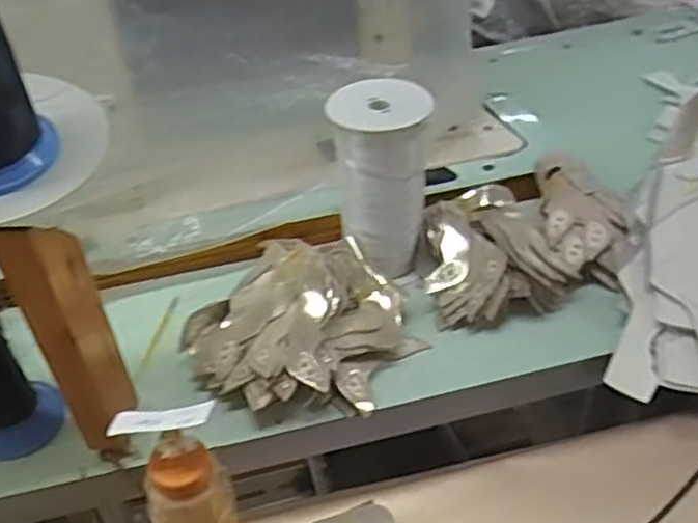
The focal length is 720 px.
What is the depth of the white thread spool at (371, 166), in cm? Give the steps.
Edge pixels: (391, 77), (391, 278)
Actual span ≈ 16.5 cm
Span in pixels = 278 − 77 = 201 px
Depth = focal length × actual span ÷ span in pixels = 720 × 16.5 ÷ 201 = 59.1 cm
